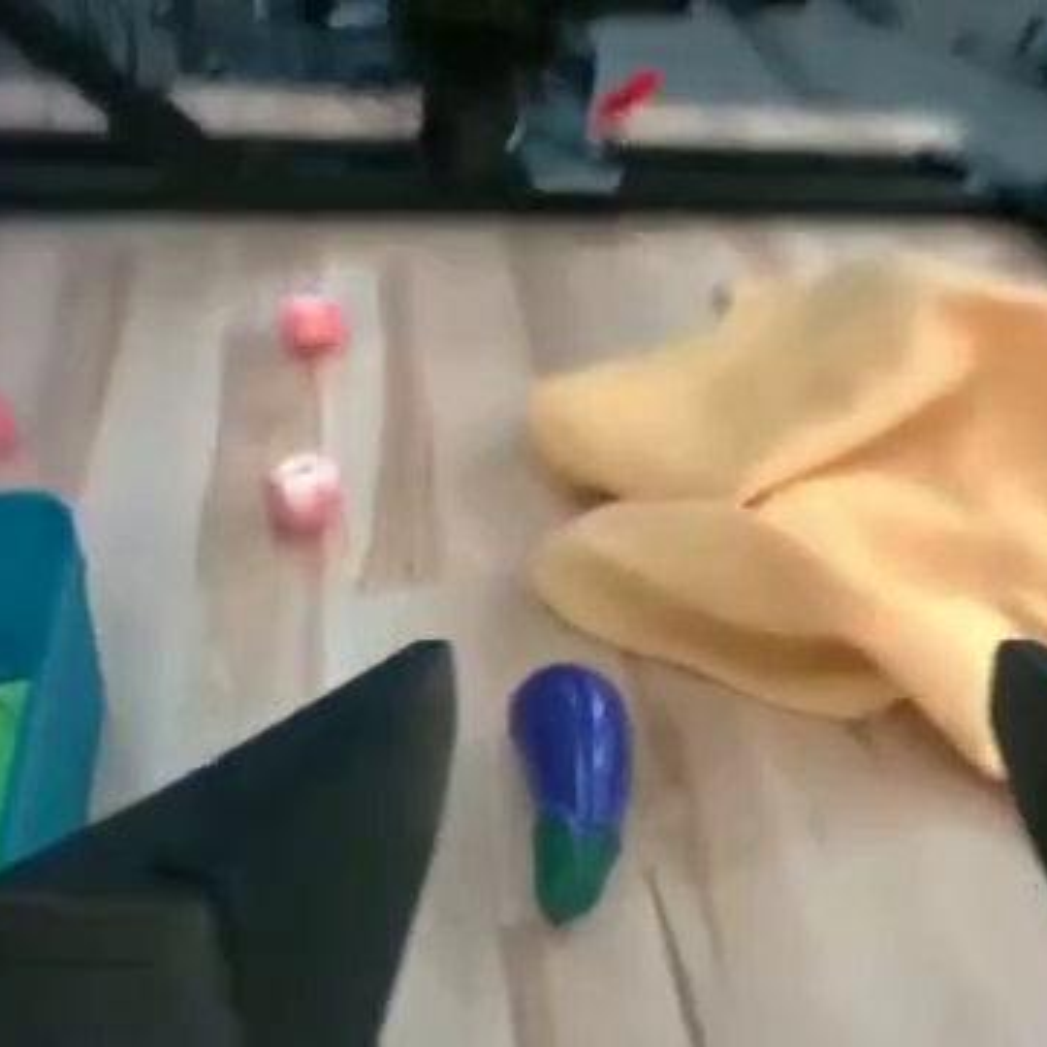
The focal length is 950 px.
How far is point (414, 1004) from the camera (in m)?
0.241
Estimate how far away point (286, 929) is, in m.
0.067
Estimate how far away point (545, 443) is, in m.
0.381
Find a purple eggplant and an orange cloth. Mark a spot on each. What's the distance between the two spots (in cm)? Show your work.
Purple eggplant: at (571, 728), depth: about 27.5 cm
Orange cloth: at (908, 463), depth: about 39.3 cm
Offset in the image plane: about 15.3 cm
Depth offset = 39.3 - 27.5 = 11.8 cm
Distance = sqrt(offset in the image plane^2 + depth offset^2) = sqrt(15.3^2 + 11.8^2) = 19.3 cm
